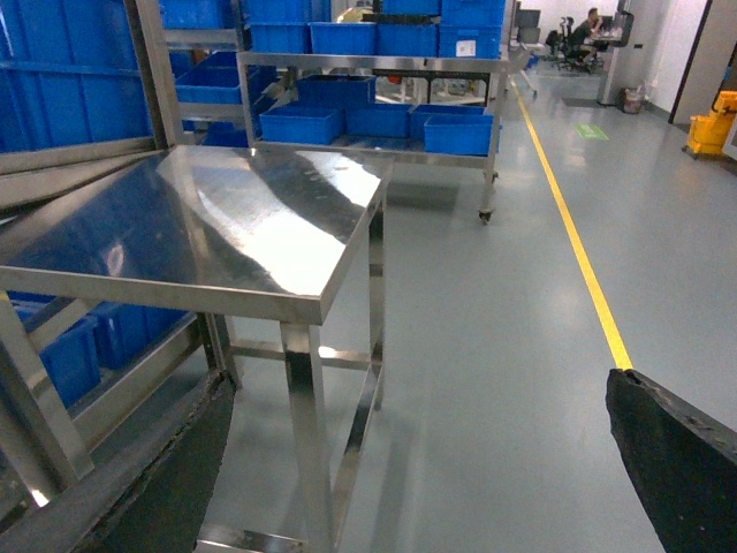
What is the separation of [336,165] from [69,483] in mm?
844

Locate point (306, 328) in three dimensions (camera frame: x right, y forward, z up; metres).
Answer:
(-0.084, 0.573, -0.054)

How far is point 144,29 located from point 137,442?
3.993 feet

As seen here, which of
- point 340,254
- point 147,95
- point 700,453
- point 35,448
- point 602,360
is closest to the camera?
point 700,453

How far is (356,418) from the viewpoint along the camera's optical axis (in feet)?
3.91

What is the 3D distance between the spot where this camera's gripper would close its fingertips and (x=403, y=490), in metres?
1.26

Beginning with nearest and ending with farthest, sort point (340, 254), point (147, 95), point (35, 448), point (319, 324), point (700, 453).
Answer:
point (700, 453) < point (319, 324) < point (340, 254) < point (35, 448) < point (147, 95)

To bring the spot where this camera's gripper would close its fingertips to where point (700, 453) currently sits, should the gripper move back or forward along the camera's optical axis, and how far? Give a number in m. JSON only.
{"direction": "back", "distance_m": 0.027}

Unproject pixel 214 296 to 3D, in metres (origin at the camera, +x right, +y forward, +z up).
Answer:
(-0.195, 0.561, -0.013)

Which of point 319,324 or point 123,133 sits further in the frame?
point 123,133

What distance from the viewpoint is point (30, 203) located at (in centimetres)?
80.4

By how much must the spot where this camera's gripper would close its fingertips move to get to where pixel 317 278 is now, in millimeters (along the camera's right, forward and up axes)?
(-82, 480, 32)

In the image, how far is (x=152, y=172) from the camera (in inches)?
38.58

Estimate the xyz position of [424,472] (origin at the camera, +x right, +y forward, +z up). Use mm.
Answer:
(138, 1290, -525)

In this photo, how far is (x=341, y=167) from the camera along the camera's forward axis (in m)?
1.02

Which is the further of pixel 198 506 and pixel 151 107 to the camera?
pixel 151 107

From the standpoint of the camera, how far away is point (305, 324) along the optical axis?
1.845ft

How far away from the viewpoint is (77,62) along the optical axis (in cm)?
97.1

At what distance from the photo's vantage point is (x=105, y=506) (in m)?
0.07

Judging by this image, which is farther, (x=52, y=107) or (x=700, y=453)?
(x=52, y=107)

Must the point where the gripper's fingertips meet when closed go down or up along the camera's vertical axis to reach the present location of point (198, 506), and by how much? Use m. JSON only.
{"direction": "down", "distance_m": 0.019}

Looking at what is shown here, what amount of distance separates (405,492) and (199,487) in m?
1.26

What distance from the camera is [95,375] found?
115.0 centimetres

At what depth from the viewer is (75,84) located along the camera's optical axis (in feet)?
3.18

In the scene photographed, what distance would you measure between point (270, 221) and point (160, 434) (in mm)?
695

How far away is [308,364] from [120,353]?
2.793 ft

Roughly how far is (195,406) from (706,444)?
89mm
